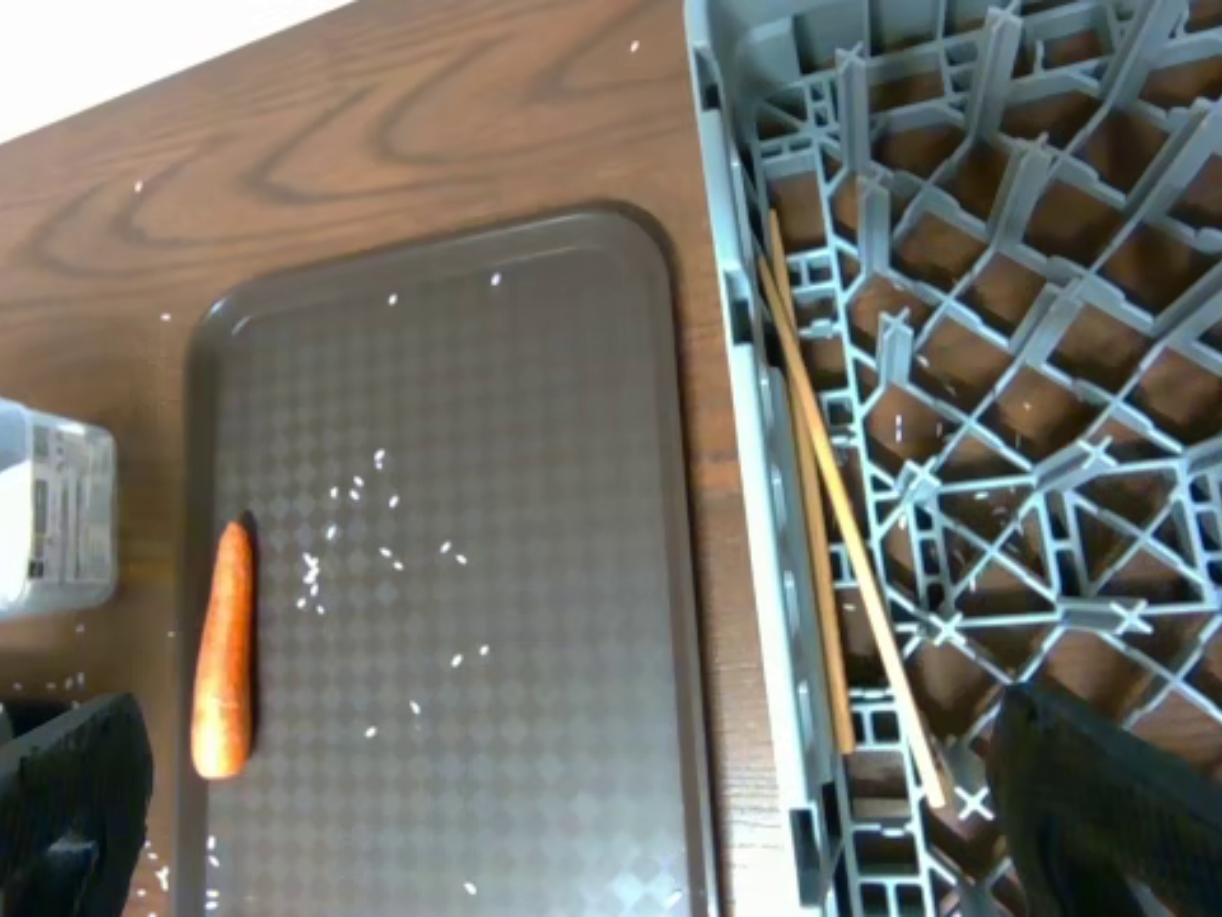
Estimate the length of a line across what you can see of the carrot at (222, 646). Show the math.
Physical span ~ 13.3 cm
Endpoints: (220, 778), (225, 531)
Span in the image = sqrt((225 - 220)**2 + (778 - 531)**2) = 247 px
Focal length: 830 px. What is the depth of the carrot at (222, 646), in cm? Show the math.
Distance = focal length * physical span / span in the image = 830 * 13.3 / 247 = 44.7 cm
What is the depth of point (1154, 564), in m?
0.32
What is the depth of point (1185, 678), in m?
0.31
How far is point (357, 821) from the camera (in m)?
0.43
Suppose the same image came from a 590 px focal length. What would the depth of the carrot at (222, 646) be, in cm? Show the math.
Distance = focal length * physical span / span in the image = 590 * 13.3 / 247 = 31.8 cm
